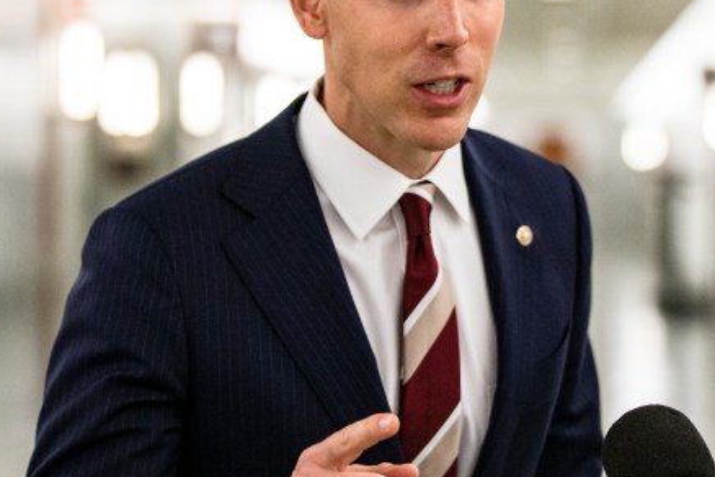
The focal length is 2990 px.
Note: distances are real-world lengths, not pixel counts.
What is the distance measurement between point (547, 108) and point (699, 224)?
2514 cm

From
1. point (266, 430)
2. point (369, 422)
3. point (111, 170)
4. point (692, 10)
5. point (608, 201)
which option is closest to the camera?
point (369, 422)

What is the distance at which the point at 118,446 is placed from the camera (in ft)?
10.6

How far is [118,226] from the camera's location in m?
3.49

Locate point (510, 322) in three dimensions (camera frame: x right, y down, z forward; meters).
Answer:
(0.19, 0.10, 3.68)

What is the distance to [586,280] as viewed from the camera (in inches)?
160

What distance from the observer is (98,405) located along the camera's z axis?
3.23 metres

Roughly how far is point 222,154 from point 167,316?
445 millimetres

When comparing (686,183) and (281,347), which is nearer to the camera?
(281,347)

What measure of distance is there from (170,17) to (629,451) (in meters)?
23.8

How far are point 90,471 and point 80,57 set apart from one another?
2059 cm

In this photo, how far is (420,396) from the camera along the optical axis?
357 centimetres

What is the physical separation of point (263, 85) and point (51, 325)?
256 inches

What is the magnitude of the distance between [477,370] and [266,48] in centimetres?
2523

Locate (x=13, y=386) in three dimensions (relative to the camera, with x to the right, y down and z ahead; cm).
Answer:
(-234, 101, 2042)

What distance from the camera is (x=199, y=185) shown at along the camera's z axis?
364 centimetres

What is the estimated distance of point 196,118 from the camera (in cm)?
2629

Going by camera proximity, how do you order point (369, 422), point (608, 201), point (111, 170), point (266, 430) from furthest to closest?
point (608, 201), point (111, 170), point (266, 430), point (369, 422)

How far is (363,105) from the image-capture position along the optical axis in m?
3.64

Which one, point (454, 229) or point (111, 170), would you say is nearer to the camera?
point (454, 229)

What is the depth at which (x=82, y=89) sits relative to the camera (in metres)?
23.8

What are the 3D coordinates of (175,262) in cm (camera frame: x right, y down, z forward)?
(-21, 3, 345)
